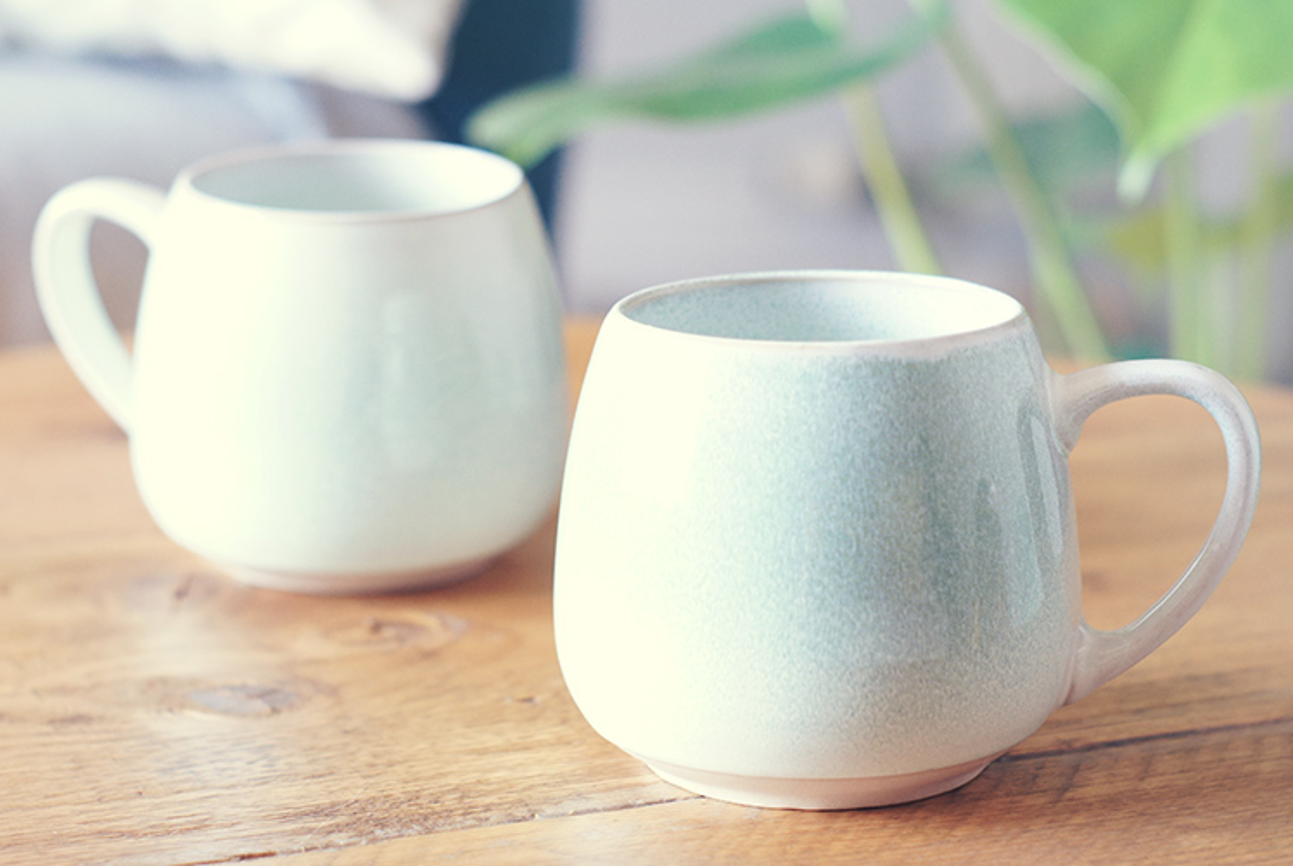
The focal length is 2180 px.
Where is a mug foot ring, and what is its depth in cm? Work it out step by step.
Position in the image: (818, 787)
Edges: (656, 773), (994, 756)
Apparent size = √((994 − 656)² + (773 − 756)²) = 338 px
Physical size ≈ 5.9 cm
Depth = focal length × physical size / apparent size = 2180 × 5.9 / 338 = 38.1 cm
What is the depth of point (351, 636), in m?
0.469
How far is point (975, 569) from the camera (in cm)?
36.5
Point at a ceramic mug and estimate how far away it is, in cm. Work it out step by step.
Position in the image: (840, 536)
Edges: (555, 578), (1255, 474)
Apparent size = √((1255 − 555)² + (578 − 474)²) = 708 px
Physical size ≈ 11.9 cm
Depth = focal length × physical size / apparent size = 2180 × 11.9 / 708 = 36.6 cm
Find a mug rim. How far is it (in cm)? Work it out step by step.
Position in the image: (828, 344)
Edges: (614, 306), (1029, 320)
Apparent size = √((1029 − 614)² + (320 − 306)²) = 415 px
Physical size ≈ 7.0 cm
Depth = focal length × physical size / apparent size = 2180 × 7.0 / 415 = 36.8 cm
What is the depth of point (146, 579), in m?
0.506
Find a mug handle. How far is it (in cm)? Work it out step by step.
Position in the image: (1224, 531)
Edges: (1145, 655), (1176, 362)
Apparent size = √((1176 − 1145)² + (655 − 362)²) = 295 px
Physical size ≈ 5.3 cm
Depth = focal length × physical size / apparent size = 2180 × 5.3 / 295 = 39.2 cm
